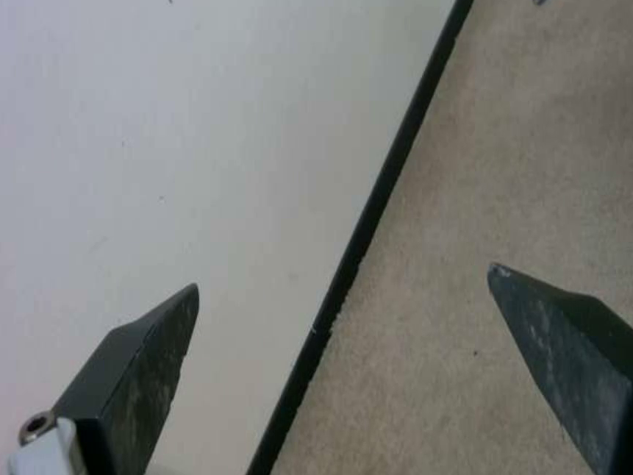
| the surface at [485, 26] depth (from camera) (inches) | 40 |
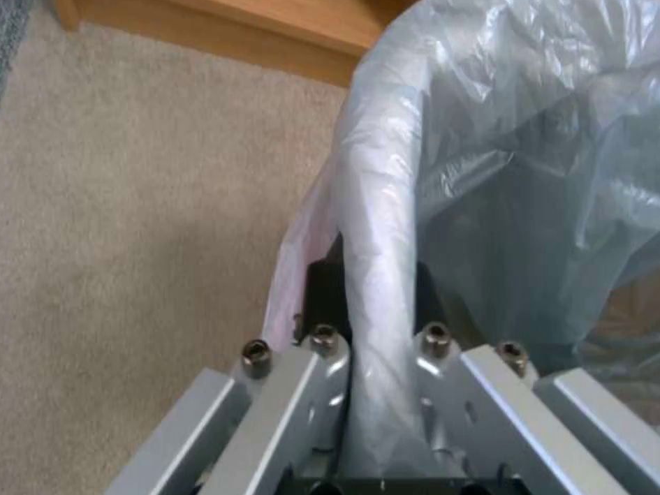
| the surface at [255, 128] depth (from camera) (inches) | 16 |
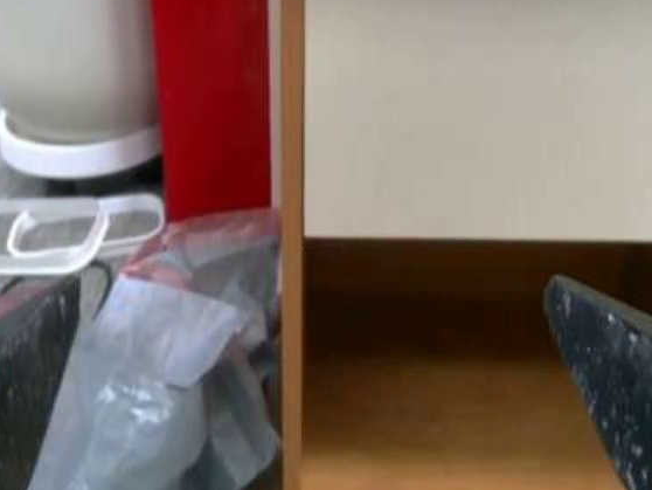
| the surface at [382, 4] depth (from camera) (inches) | 12 |
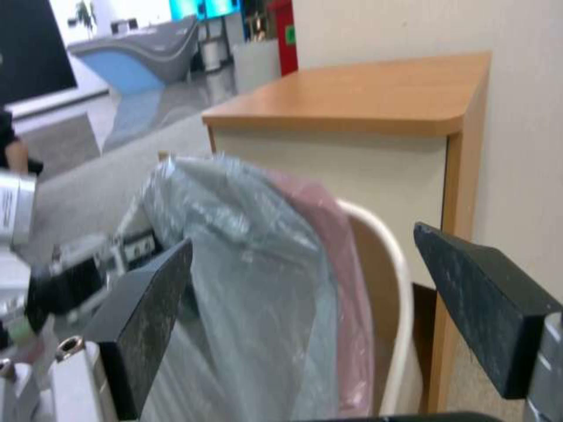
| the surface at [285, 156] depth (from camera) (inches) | 17 |
